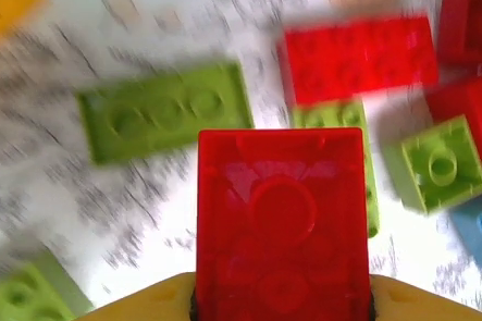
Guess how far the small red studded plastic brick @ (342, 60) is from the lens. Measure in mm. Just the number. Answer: 172
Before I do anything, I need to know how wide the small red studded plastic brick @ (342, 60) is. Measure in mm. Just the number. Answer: 28
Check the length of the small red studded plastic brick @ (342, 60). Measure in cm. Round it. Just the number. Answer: 7
